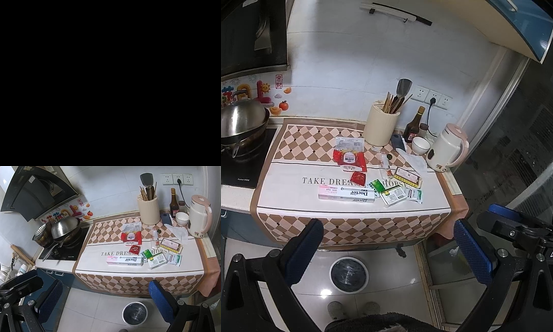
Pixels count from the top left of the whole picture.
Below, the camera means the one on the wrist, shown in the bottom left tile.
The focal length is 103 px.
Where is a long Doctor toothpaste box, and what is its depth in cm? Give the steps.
Pixel: (125, 260)
Edge pixels: (106, 259), (143, 261)
Apparent span = sqrt((143 - 106)^2 + (261 - 259)^2) = 37 px
Real span ≈ 22.6 cm
Distance from the camera = focal length * real span / apparent span = 103 * 22.6 / 37 = 62.9 cm
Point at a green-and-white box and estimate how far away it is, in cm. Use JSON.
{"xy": [157, 260], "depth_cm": 52.2}
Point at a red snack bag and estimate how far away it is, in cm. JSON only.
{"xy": [131, 237], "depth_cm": 72.7}
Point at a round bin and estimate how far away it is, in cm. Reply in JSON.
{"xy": [134, 313], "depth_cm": 100.8}
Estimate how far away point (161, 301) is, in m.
0.08
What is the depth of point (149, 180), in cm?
47.0
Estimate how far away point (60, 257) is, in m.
0.94
